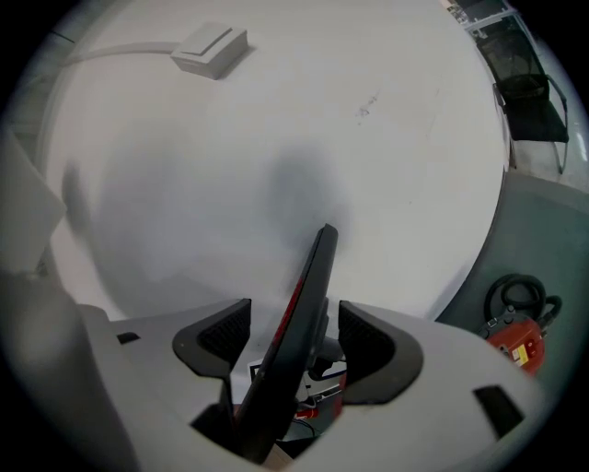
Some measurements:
Need to know if the point at 346,288 is further from the camera than the point at 393,191. True or false?
true
Less than 48 cm between the lens and the point at 350,202? True or false?
true
How much distance separates the camera from the point at 359,166? Report lengths in cm. Round it.
20 cm
Looking at this photo, what's the depth of the point at 292,232? Report lengths in cm. Round it.
22 cm
In this picture, how far from the camera is the point at 342,190? Report lengths in cm. Round it.
21 cm
Any idea how far the point at 282,242 is from the point at 346,288? Report lengths in cm. Round it.
18 cm
I need the actual distance from the point at 342,190 to the point at 292,232, not the on-screen one. Report lengths in cm. Round it.
11 cm
In this picture, how far from the camera is the point at 282,242? Report lengths in cm. Round it.
23 cm
